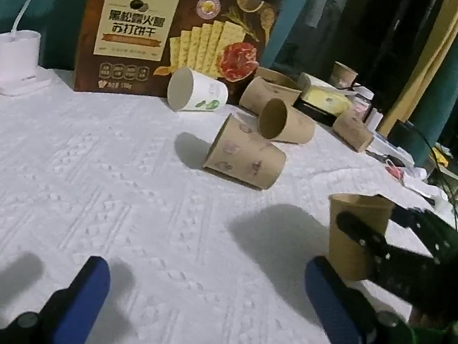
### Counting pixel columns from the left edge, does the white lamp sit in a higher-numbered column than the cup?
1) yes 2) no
2

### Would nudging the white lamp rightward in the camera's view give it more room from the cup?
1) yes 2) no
2

